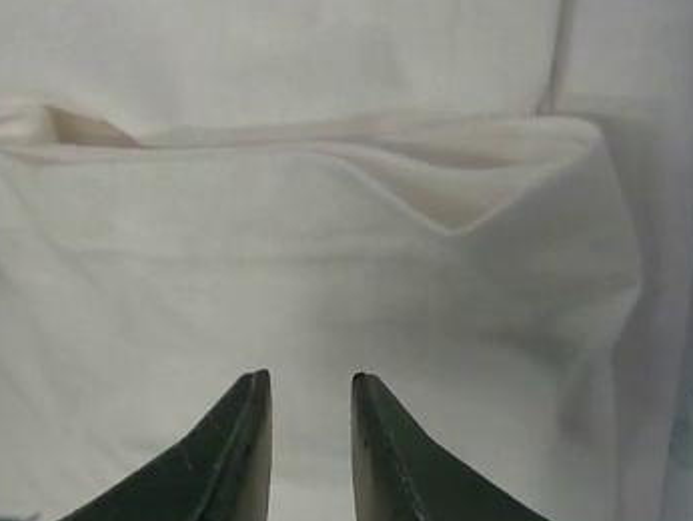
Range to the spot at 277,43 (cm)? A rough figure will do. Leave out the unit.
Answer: 17
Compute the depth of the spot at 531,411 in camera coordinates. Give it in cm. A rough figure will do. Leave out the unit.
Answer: 17
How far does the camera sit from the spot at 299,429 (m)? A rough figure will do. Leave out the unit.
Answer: 0.20
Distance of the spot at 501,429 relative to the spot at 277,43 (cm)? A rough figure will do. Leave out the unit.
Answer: 9
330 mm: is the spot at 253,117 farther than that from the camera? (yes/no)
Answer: No
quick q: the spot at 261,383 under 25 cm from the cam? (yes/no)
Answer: Yes
